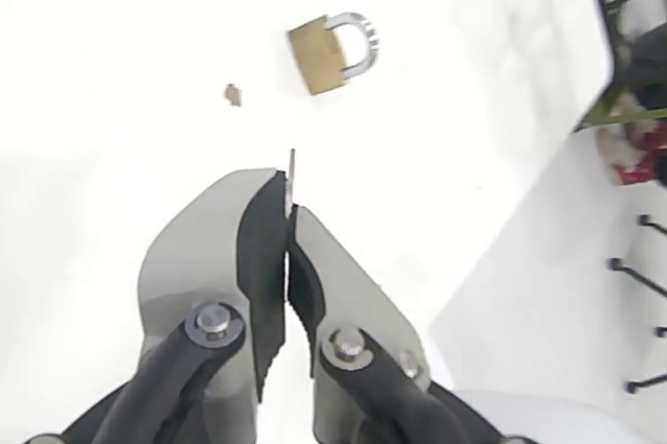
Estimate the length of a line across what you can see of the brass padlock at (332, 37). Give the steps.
True size ≈ 4.1 cm
Opposite edges: (323, 16), (349, 78)
Size in pixels = √((349 - 323)² + (78 - 16)²) = 67 px
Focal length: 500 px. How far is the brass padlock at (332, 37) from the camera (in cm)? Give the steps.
Distance from the camera = focal length · true size / size in pixels = 500 · 4.1 / 67 = 30.6 cm
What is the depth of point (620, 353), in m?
2.33
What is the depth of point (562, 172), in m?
1.98
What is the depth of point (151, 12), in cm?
26.6
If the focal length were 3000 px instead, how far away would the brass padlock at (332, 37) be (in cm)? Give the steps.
Distance from the camera = focal length · true size / size in pixels = 3000 · 4.1 / 67 = 183.6 cm
